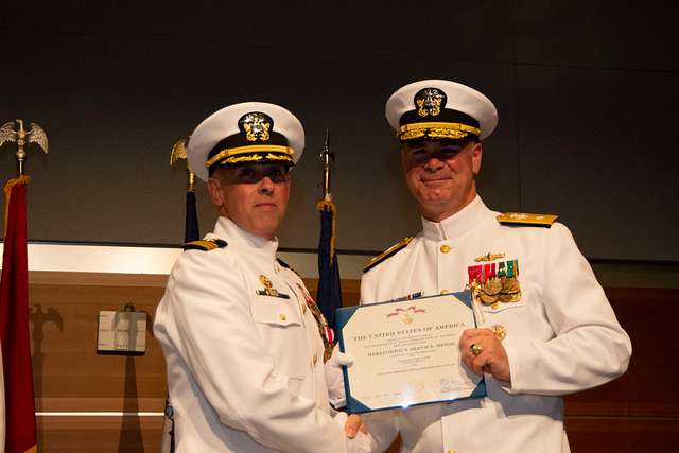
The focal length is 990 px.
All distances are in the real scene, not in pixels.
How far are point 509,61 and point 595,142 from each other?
61cm

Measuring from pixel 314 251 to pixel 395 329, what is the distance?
1871mm

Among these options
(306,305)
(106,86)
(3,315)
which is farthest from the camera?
(106,86)

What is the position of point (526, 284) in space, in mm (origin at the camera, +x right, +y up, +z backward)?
(572, -178, -3021)

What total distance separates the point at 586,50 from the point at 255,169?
260 centimetres

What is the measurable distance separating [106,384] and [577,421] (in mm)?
2222

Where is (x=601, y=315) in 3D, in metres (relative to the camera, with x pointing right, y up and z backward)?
(0.77, -0.26, -2.91)

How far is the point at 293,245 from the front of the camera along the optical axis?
4.74 metres

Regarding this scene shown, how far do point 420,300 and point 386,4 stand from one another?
2.50 metres

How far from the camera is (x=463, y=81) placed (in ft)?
16.4

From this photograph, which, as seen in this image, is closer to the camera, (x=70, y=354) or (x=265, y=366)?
(x=265, y=366)

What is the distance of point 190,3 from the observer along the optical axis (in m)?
4.84

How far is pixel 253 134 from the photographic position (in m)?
3.20

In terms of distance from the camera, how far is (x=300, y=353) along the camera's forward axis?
3.03m

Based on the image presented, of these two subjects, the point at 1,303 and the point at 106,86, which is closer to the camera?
the point at 1,303

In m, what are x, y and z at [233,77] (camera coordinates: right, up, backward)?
(-0.51, 0.72, -4.82)

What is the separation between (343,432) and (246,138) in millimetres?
984

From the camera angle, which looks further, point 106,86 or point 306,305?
point 106,86

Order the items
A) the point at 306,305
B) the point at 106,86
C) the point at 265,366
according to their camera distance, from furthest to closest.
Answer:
the point at 106,86 → the point at 306,305 → the point at 265,366

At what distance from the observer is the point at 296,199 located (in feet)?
15.6

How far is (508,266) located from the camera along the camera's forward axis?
3.07 m

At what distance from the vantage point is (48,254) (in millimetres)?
4539

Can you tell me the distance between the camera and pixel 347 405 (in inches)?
114
